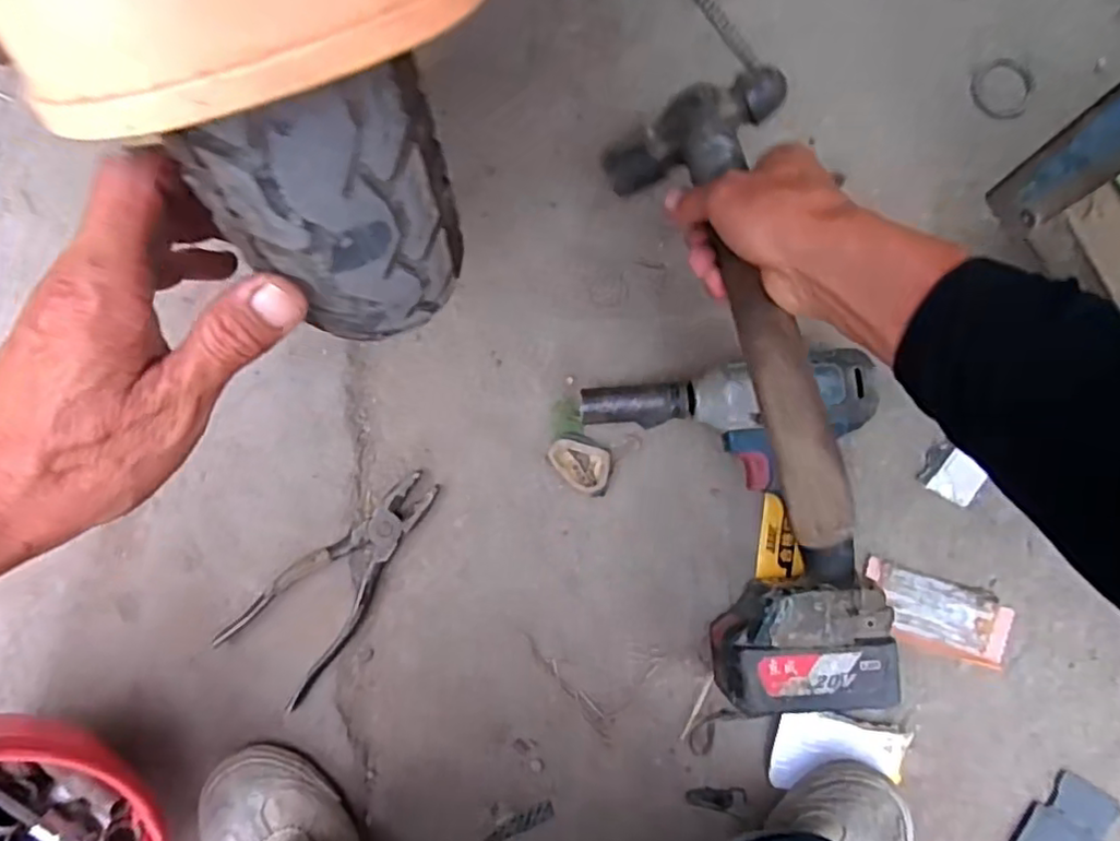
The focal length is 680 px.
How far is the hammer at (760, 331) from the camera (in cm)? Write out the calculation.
Edge pixels: (740, 75), (815, 549)
Real span parallel to the image plane ≈ 28.1 cm
Span in pixels = sqrt((815 - 740)^2 + (549 - 75)^2) = 480 px
Depth = focal length * real span / span in pixels = 680 * 28.1 / 480 = 39.8 cm
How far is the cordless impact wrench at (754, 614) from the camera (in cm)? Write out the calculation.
Edge pixels: (741, 362), (741, 712)
Real span parallel to the image plane ≈ 25.0 cm
Span in pixels = 712 - 362 = 350 px
Depth = focal length * real span / span in pixels = 680 * 25.0 / 350 = 48.6 cm
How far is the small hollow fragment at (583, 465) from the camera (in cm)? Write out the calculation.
Edge pixels: (548, 447), (608, 482)
Real span parallel to the image plane ≈ 5.3 cm
Span in pixels = sqrt((608 - 548)^2 + (482 - 447)^2) = 69 px
Depth = focal length * real span / span in pixels = 680 * 5.3 / 69 = 52.2 cm
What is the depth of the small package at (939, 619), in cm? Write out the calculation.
Edge pixels: (864, 573), (1014, 620)
Real span parallel to the image plane ≈ 11.8 cm
Span in pixels = sqrt((1014 - 864)^2 + (620 - 573)^2) = 157 px
Depth = focal length * real span / span in pixels = 680 * 11.8 / 157 = 51.1 cm
